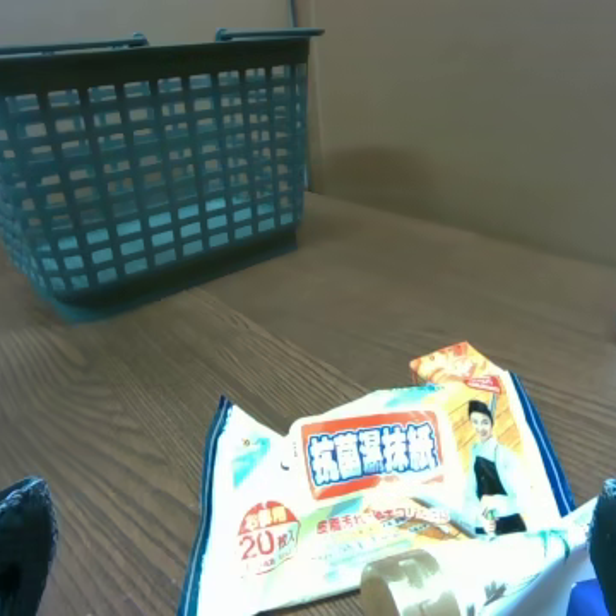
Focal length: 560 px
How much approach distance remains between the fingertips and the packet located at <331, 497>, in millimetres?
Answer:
161 millimetres.
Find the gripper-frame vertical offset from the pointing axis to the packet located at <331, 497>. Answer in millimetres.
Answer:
150 millimetres down.
